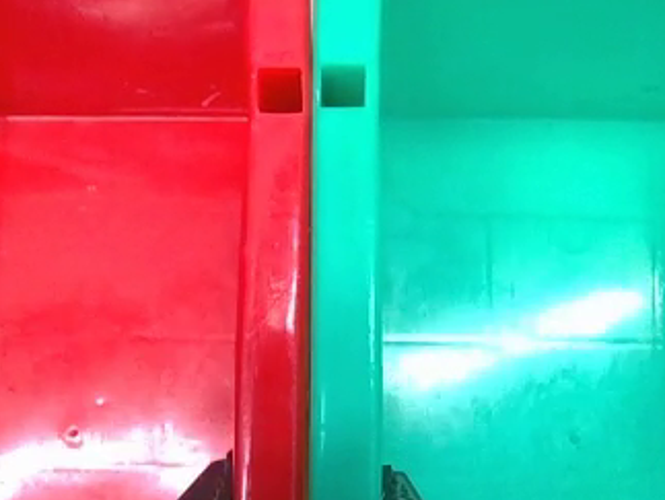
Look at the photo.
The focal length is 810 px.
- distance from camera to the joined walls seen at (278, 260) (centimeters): 12.9
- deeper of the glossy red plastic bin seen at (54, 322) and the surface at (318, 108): glossy red plastic bin seen at (54, 322)
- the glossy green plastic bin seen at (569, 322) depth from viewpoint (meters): 0.197
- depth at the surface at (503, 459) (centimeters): 19.0
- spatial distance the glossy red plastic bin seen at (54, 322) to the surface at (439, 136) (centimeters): 10.6
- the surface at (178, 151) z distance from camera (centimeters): 20.7
